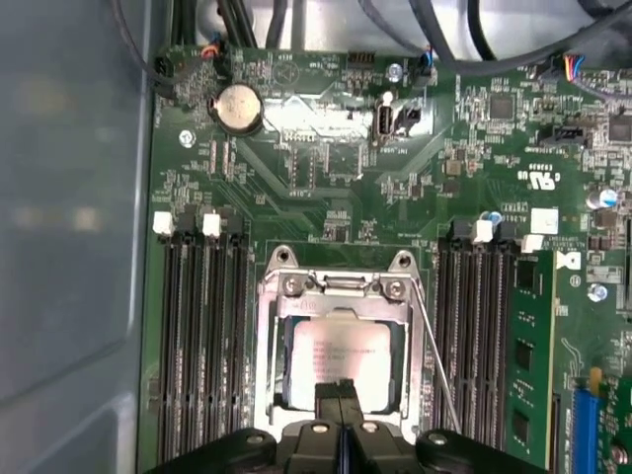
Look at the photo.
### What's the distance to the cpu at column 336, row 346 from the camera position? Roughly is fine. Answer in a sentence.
The photo places the cpu at column 336, row 346 at a depth of 17 cm.

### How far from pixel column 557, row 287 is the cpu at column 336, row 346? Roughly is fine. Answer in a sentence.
A straight line from the cpu at column 336, row 346 to pixel column 557, row 287 would be 11 cm long.

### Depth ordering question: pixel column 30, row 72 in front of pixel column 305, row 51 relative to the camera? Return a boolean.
True

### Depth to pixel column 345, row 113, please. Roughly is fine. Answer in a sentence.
The distance between the camera and pixel column 345, row 113 comes out to 18 cm.

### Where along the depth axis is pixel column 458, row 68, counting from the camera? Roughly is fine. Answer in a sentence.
The distance between the camera and pixel column 458, row 68 comes out to 17 cm.

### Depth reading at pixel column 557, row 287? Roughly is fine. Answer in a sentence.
The z-distance from the camera to pixel column 557, row 287 is 18 cm.

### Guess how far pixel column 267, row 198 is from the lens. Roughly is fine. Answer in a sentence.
From the lens, pixel column 267, row 198 is about 18 cm away.

